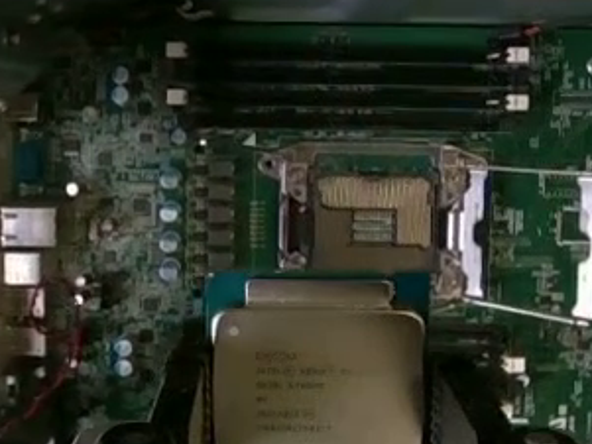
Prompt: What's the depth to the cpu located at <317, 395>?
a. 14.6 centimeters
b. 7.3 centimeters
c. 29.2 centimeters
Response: a

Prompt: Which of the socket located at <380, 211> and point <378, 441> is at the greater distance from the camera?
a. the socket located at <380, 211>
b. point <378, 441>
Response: a

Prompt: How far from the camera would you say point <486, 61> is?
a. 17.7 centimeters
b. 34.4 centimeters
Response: b

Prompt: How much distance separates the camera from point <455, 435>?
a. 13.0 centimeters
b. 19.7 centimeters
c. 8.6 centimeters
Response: a

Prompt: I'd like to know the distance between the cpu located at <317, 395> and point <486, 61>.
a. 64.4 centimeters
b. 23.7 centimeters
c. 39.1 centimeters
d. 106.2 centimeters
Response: b

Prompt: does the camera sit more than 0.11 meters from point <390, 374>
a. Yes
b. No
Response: a

